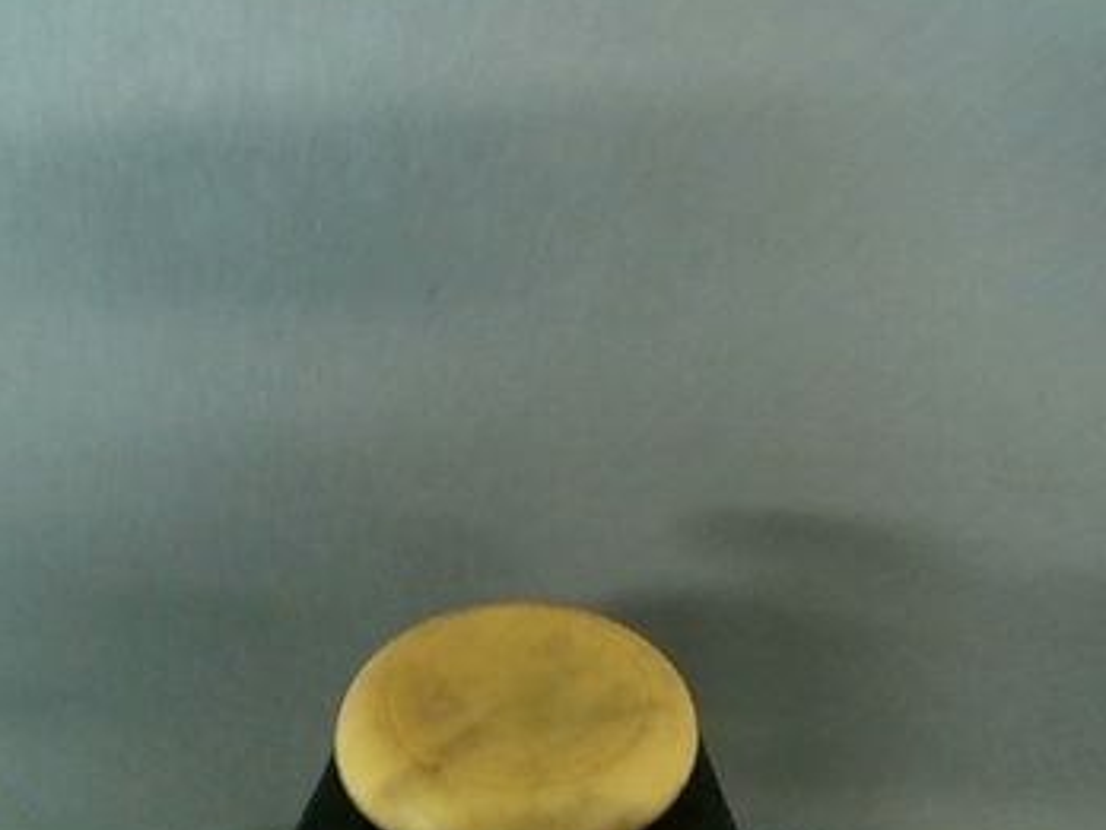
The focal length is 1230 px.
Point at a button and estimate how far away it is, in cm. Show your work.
Pixel: (519, 736)
Edges: (338, 739), (697, 739)
Span in pixels = 697 - 338 = 359 px
True span ≈ 3.9 cm
Distance = focal length * true span / span in pixels = 1230 * 3.9 / 359 = 13.4 cm
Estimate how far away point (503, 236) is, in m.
0.184
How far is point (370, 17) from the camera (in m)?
0.181
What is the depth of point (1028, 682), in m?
0.180
